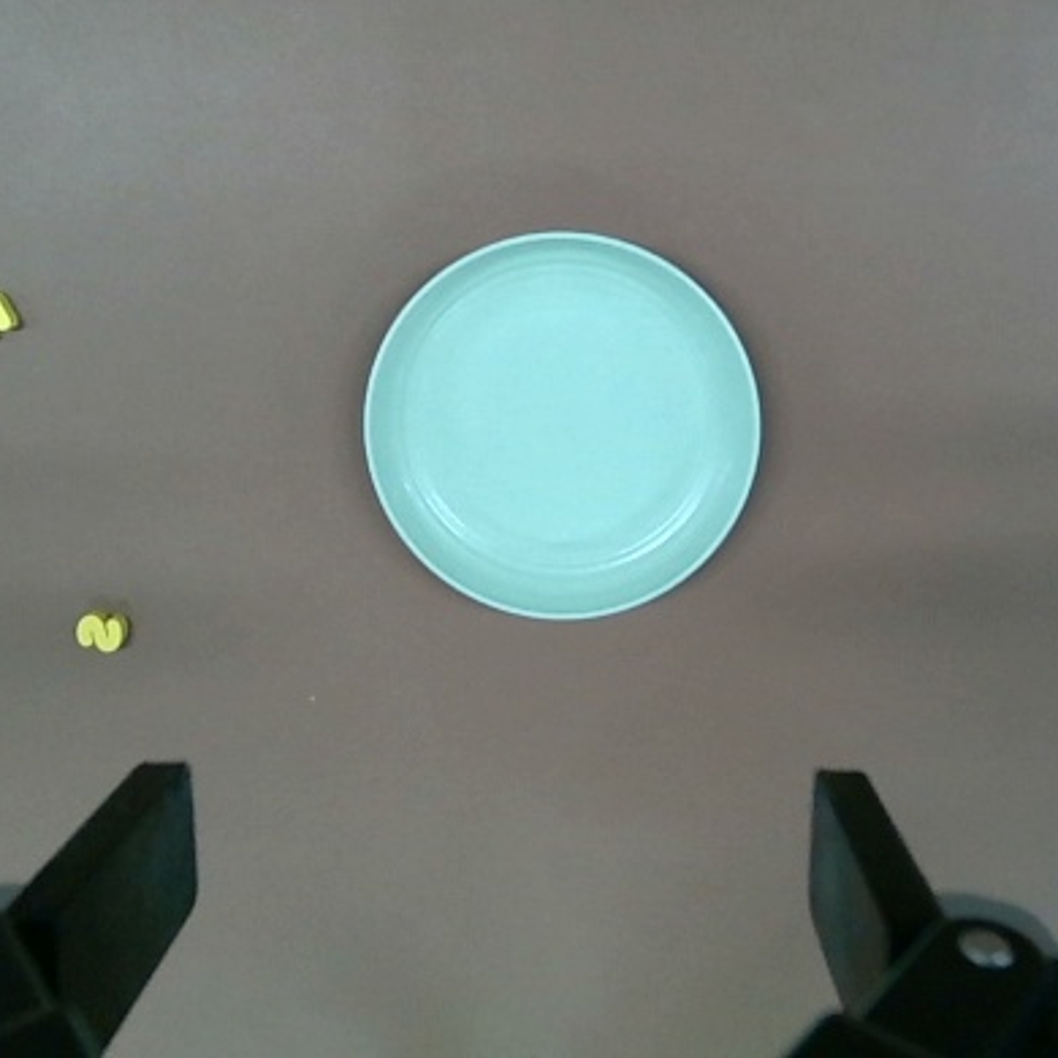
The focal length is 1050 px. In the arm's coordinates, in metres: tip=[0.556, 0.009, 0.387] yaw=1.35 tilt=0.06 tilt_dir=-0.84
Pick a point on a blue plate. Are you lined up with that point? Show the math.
Blue plate: at (560, 405)
Where the gripper would land: (578, 405)
Error right in the image ~ -0.009 m
Error up in the image ~ 0.000 m
Image right, in the arm's axes = (cos(yaw), sin(yaw)) = (cos(1.35), sin(1.35)) = (0.219, 0.976)
Image up, in the arm's axes = (-sin(yaw), cos(yaw)) = (-0.976, 0.219)
Move = error right * image right + error up * image up = -0.009 * (0.219, 0.976) + 0.000 * (-0.976, 0.219) = (-0.002, -0.009) m
Target = tip + move = (0.556, 0.009) + (-0.002, -0.009) = (0.554, 0.000) m
Length of the move = sqrt((-0.002)**2 + (-0.009)**2) = 0.009 m
Lined up (within 0.02 m)? 0.009 < 0.02, so yes
